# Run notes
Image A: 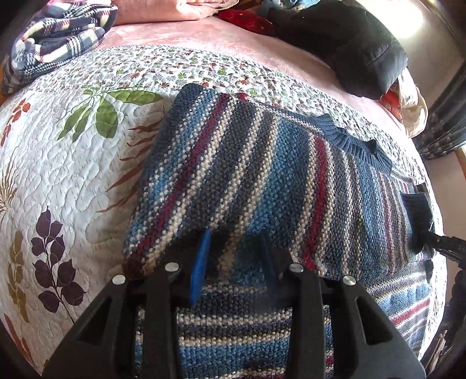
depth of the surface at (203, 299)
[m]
0.098 m
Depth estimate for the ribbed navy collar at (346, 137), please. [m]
0.214 m
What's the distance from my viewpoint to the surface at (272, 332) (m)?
0.099 m
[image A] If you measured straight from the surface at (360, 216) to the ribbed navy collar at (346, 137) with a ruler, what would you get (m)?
0.131 m
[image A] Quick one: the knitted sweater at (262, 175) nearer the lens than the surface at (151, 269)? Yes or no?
no
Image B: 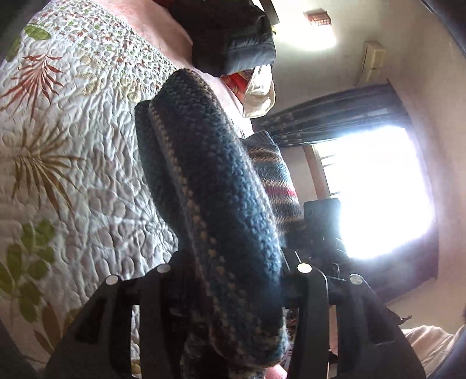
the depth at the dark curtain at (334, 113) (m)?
2.204 m
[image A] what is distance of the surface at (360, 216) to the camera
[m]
0.144 m
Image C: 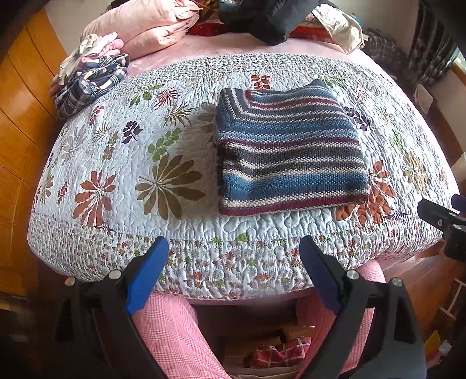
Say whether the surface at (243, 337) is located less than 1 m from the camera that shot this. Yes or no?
yes
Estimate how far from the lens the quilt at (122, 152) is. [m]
0.381 m
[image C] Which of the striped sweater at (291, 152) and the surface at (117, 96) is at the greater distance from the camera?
the surface at (117, 96)
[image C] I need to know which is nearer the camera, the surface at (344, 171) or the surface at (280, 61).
the surface at (344, 171)
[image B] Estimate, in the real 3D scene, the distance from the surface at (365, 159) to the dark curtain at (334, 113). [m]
0.834 m
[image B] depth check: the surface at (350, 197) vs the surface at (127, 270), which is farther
the surface at (350, 197)
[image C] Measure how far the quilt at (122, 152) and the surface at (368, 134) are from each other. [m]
0.618 m
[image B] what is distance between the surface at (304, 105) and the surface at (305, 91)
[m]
0.273 m
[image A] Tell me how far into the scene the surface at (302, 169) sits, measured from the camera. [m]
0.148 m
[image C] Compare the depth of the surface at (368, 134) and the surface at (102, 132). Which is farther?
the surface at (102, 132)
